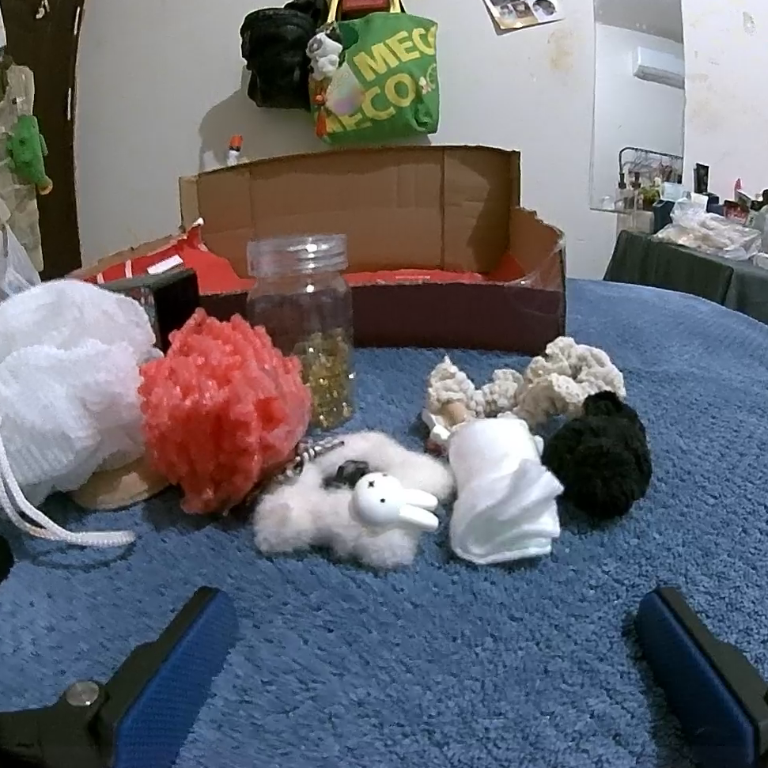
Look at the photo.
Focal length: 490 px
I need the width of the white cloth at (506, 495). In cm, please. Answer in a sentence.
The true width of the white cloth at (506, 495) is 2.9 cm.
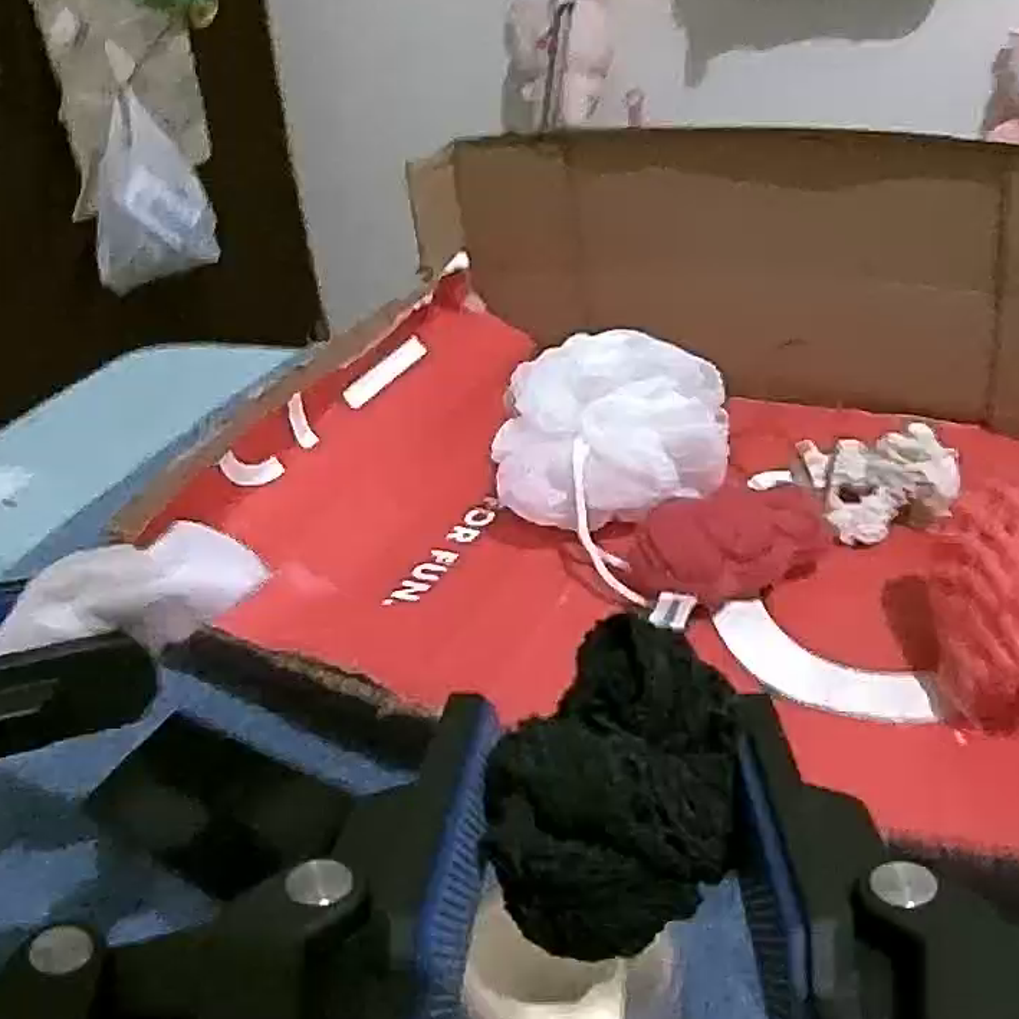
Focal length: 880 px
I need the width of the white soft cloth at (631, 397). In cm, please. Answer in a sentence.
The true width of the white soft cloth at (631, 397) is 9.3 cm.
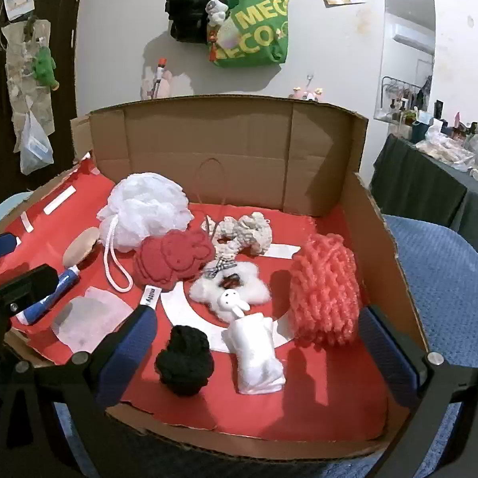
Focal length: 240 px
I need the width of the red plush at (177, 255). In cm, please. Answer in a sentence.
The true width of the red plush at (177, 255) is 3.7 cm.
